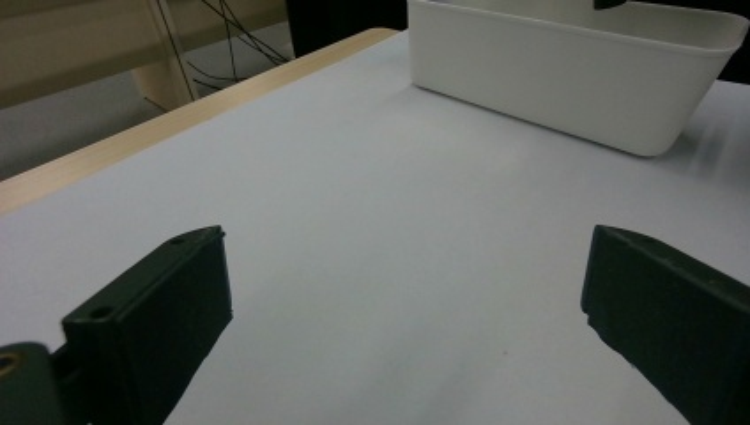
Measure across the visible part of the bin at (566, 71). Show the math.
Physical span ≈ 25.6 cm
Opposite edges: (410, 55), (709, 86)
Span in the image = √((709 - 410)² + (86 - 55)²) = 301 px
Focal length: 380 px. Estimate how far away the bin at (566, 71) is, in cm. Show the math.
Depth = focal length × physical span / span in the image = 380 × 25.6 / 301 = 32.3 cm
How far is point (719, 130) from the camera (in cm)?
36.3
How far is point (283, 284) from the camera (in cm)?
24.0
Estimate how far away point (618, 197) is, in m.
0.296
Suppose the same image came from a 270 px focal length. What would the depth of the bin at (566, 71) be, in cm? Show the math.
Depth = focal length × physical span / span in the image = 270 × 25.6 / 301 = 23.0 cm
